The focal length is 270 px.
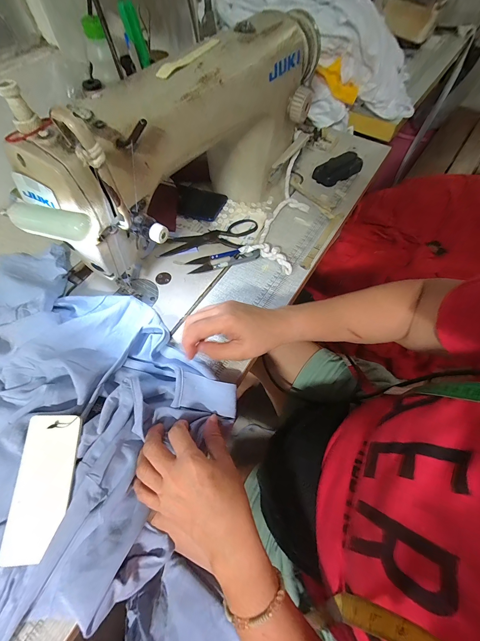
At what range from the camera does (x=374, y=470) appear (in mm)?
263

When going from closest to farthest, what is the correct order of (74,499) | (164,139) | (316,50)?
(74,499) → (164,139) → (316,50)

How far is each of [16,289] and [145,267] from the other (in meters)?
0.188

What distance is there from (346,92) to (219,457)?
2.714ft

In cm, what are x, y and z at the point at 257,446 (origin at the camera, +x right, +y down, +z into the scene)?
(6.2, 46.5, 95.9)

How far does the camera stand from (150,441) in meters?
0.261

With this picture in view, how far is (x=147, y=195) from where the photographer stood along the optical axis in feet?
0.964

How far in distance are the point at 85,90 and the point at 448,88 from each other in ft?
5.771

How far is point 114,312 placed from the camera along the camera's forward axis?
0.342 m

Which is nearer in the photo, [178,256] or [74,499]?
[74,499]

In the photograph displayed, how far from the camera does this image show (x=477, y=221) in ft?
2.153

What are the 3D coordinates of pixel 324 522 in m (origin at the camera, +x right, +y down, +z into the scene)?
(0.095, 0.230, 0.292)

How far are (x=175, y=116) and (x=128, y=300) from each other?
0.722ft

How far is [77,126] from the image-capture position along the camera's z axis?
7.60 inches

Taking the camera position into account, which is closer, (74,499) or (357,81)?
(74,499)

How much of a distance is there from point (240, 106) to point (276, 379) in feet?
1.466

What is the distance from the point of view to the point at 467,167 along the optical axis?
120.0 centimetres

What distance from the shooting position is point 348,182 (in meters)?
0.572

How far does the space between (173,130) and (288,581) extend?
56.4 centimetres

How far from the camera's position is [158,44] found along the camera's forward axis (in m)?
0.634

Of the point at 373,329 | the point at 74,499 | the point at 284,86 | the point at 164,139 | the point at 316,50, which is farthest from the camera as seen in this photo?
the point at 316,50

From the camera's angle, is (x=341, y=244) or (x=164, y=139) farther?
(x=341, y=244)

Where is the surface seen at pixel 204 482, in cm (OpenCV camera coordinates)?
(-3.3, 14.7, 23.4)
